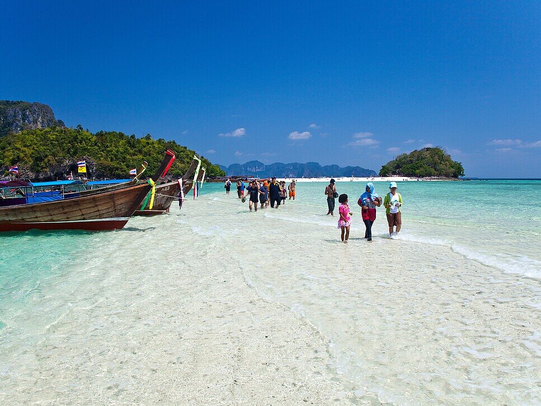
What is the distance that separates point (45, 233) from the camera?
1300cm

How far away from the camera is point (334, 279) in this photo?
20.6 feet

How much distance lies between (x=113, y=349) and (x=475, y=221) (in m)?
15.1

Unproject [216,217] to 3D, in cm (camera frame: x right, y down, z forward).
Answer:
(-260, 68, 1743)

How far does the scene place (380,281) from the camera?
6.17 meters

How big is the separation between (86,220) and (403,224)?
11809 mm

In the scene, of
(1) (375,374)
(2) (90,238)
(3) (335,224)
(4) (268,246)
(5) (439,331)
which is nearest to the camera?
(1) (375,374)

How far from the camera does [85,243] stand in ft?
35.3

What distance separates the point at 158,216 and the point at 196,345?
15.7m

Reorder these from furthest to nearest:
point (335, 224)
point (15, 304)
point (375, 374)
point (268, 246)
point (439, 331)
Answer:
point (335, 224), point (268, 246), point (15, 304), point (439, 331), point (375, 374)

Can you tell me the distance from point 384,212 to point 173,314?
15309mm

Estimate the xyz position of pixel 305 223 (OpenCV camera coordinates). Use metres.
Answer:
(1.37, 0.82, 14.22)

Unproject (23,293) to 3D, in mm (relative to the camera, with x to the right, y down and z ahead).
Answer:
(-4092, 1495, 5917)

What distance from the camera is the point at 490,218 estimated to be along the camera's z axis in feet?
52.7

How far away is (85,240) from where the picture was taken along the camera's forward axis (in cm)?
1140

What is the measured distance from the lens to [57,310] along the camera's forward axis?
16.6 feet

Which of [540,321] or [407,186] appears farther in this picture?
[407,186]

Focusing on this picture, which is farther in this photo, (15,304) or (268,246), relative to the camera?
(268,246)

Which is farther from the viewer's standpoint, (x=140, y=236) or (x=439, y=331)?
(x=140, y=236)

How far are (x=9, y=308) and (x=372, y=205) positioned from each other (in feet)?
25.7

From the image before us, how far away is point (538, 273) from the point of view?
654 centimetres

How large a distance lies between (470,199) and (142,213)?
26.9 metres

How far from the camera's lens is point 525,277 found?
6.30 meters
